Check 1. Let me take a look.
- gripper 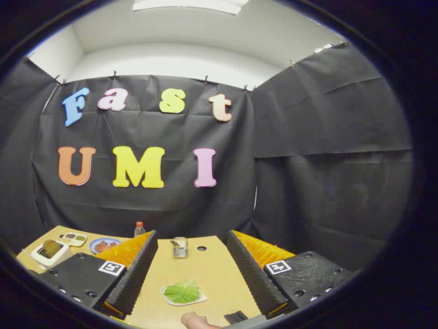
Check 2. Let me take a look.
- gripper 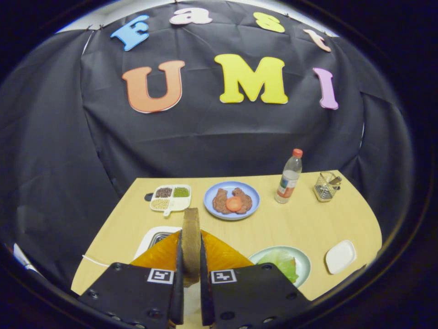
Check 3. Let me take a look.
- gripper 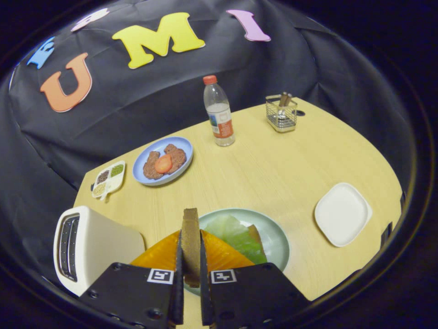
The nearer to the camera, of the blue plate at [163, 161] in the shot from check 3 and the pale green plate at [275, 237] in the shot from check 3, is the pale green plate.
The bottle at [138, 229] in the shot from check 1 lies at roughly 21.3 in from the camera.
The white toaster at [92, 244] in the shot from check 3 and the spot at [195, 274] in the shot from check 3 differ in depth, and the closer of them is the spot at [195, 274] in the shot from check 3.
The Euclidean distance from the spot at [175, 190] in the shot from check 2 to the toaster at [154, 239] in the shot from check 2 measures 14.6 in.
